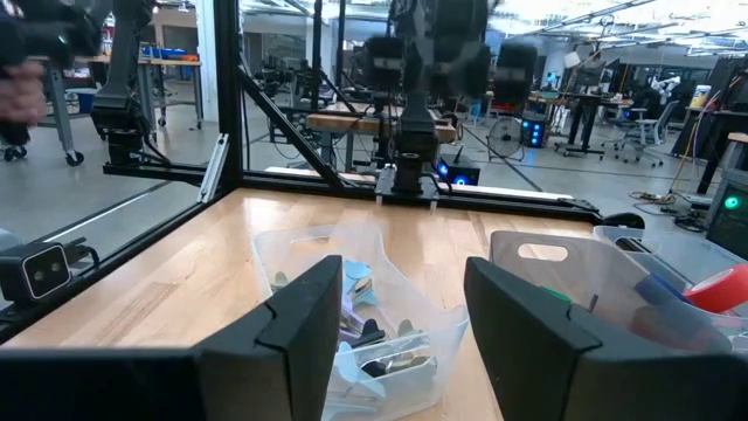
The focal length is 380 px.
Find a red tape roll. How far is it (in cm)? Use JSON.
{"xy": [718, 294], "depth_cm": 42.3}
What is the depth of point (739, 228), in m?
2.816
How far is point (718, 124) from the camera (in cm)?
332.3
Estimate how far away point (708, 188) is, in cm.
356.3
